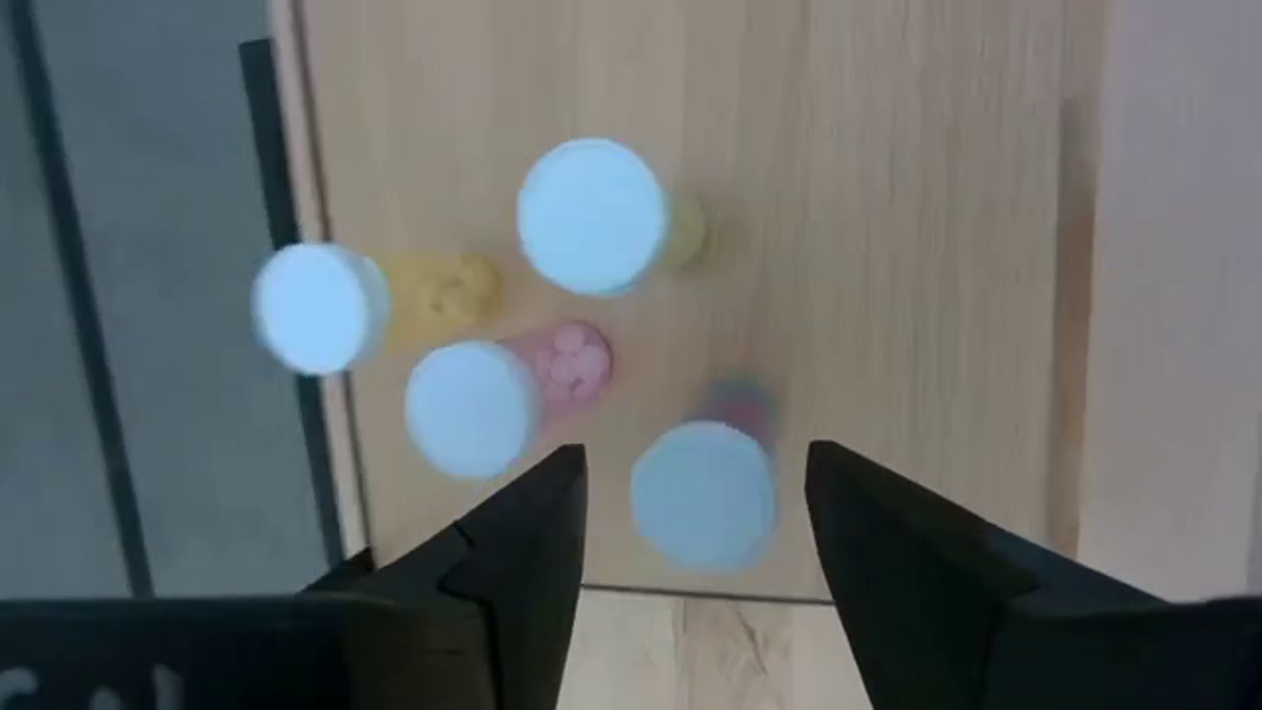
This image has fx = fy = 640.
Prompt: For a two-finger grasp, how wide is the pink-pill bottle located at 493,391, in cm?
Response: 2.1 centimeters.

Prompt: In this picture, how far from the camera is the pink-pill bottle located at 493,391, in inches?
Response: 4.7 inches.

